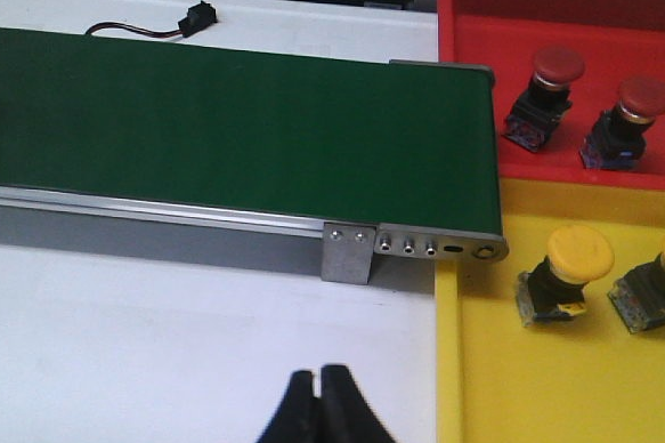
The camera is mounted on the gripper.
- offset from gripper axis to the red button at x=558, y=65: 17.1 centimetres to the right and 5.8 centimetres up.
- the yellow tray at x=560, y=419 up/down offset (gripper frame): 14.5 centimetres down.
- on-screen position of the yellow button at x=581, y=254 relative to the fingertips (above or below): Above.
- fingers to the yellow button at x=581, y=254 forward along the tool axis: 20.8 centimetres.
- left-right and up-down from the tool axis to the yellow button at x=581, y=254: 14.8 centimetres to the right and 4.1 centimetres down.
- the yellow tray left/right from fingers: 14.7 centimetres to the right.
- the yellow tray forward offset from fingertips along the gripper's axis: 19.6 centimetres.
